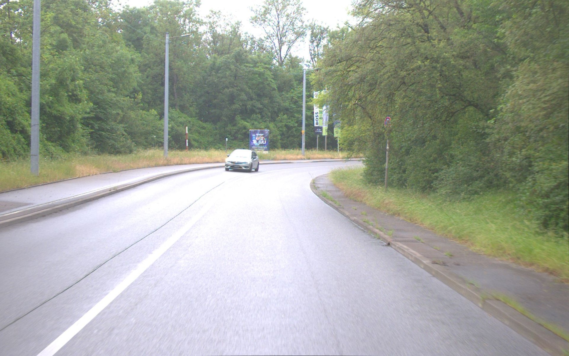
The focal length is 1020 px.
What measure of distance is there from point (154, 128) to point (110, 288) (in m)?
63.6

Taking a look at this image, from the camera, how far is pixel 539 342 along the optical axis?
8.52 meters

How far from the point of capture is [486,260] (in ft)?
50.4

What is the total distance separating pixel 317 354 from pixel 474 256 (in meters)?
8.28

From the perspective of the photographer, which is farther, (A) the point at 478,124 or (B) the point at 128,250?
(A) the point at 478,124

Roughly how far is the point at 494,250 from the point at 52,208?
1232 centimetres

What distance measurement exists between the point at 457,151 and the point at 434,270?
20.4 m

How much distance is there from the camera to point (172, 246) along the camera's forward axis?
17.5 metres

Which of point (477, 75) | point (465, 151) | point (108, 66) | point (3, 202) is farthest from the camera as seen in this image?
point (108, 66)

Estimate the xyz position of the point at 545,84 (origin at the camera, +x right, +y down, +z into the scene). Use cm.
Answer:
(496, -168, 1916)

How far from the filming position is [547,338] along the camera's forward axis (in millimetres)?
8427

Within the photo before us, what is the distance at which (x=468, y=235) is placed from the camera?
62.3 feet

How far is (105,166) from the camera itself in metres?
50.3

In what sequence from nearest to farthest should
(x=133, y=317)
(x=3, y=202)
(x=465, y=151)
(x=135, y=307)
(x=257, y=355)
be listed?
(x=257, y=355)
(x=133, y=317)
(x=135, y=307)
(x=3, y=202)
(x=465, y=151)

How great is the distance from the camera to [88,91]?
2225 inches

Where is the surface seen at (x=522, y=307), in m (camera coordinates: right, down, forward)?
(2.34, 1.29, 9.90)

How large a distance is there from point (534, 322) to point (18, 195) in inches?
895

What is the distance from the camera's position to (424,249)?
16987 millimetres

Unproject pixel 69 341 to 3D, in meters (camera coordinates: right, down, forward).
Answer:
(-1.78, 1.39, 8.50)

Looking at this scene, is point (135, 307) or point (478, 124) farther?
point (478, 124)

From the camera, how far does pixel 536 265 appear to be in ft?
46.7

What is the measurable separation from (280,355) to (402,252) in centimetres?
959
